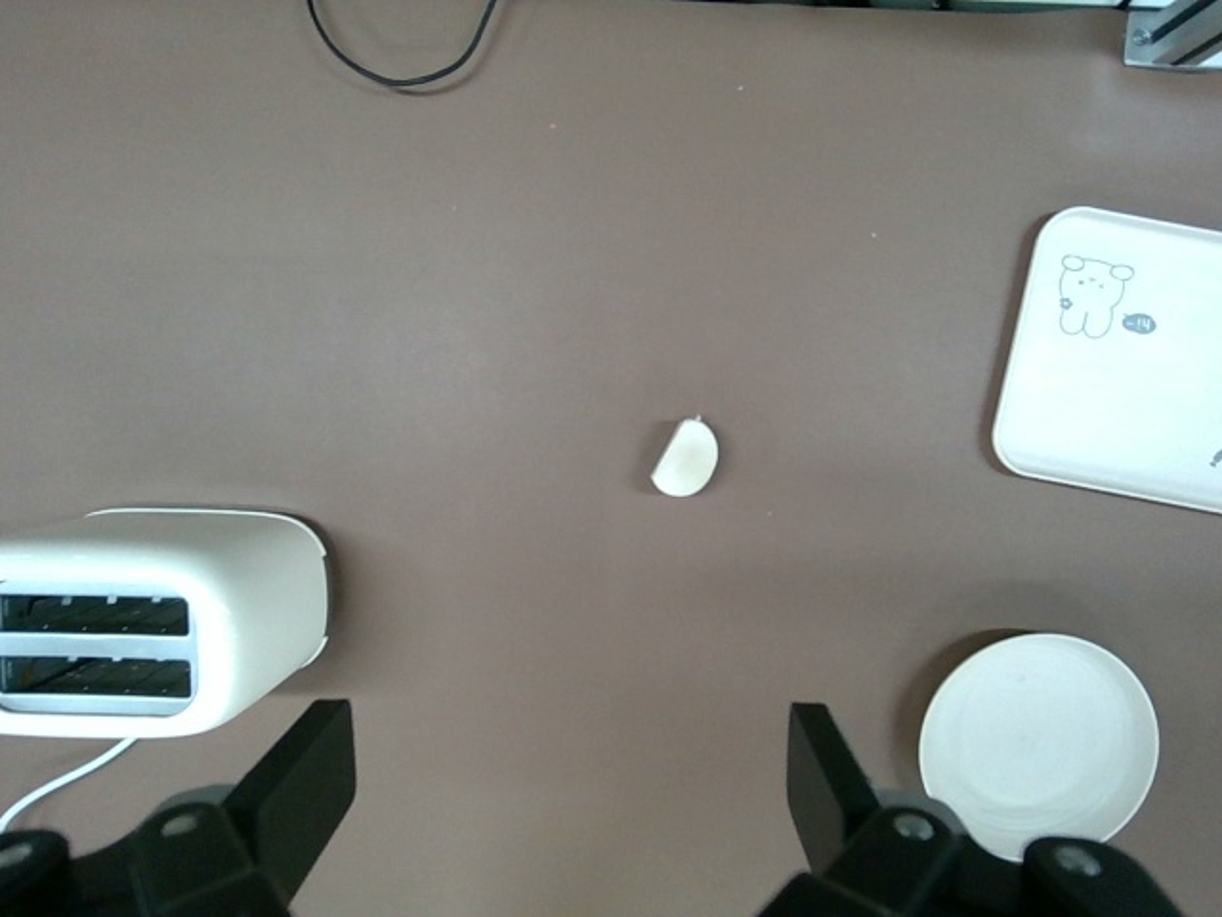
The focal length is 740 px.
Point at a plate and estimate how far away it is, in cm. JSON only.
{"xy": [1041, 726], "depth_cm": 63.4}
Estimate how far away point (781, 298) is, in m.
0.610
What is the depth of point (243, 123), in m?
0.602
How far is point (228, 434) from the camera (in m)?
0.623
